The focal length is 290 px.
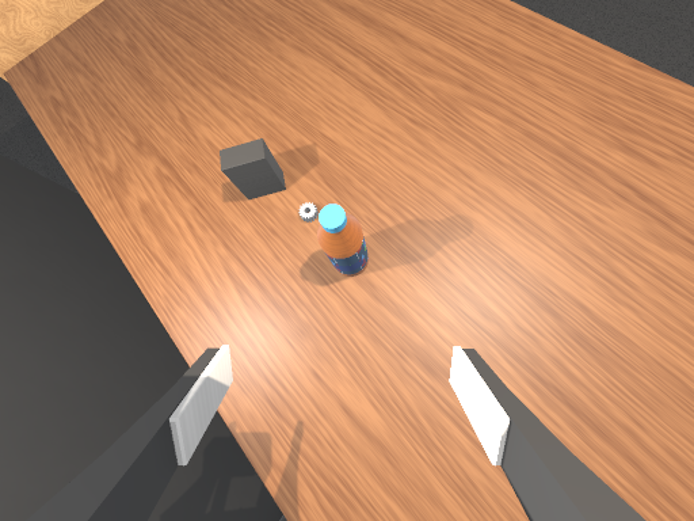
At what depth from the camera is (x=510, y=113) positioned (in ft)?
1.687

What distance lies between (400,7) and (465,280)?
1.985 feet

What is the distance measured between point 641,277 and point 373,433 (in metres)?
0.429

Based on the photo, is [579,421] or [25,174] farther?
[25,174]

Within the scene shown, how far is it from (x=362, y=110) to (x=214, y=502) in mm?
820

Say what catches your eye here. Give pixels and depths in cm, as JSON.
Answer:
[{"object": "gear", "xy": [311, 210], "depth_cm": 49.6}, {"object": "bottle", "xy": [342, 240], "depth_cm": 34.7}, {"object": "box", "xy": [252, 168], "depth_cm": 46.3}]

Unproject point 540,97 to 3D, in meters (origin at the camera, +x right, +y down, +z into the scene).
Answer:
(0.339, -0.287, 0.515)

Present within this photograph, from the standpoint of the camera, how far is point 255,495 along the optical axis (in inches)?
26.86

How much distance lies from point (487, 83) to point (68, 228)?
1169 millimetres

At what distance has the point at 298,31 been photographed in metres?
0.652

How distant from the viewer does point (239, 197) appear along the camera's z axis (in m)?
0.544

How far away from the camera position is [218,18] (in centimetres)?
70.6

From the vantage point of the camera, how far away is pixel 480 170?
490 mm

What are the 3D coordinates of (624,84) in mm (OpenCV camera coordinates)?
(471, -298, 499)

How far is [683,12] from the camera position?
1.543 meters

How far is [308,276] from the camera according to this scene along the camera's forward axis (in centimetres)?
47.9

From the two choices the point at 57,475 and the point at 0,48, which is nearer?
the point at 57,475

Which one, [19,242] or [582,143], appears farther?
[19,242]
